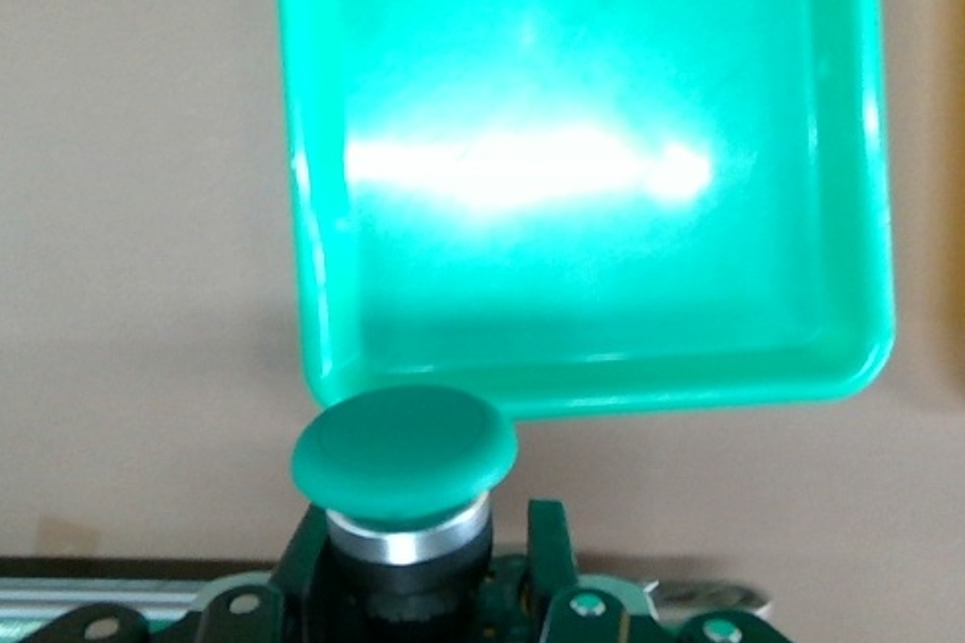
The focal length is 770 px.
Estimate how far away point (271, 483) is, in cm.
35.4
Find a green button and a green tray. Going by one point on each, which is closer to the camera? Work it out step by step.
Green button: at (400, 454), depth ≈ 13.2 cm
Green tray: at (580, 12), depth ≈ 34.2 cm
Comparison: 13.2 < 34.2
Answer: green button
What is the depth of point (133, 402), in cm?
35.3
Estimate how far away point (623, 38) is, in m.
0.343
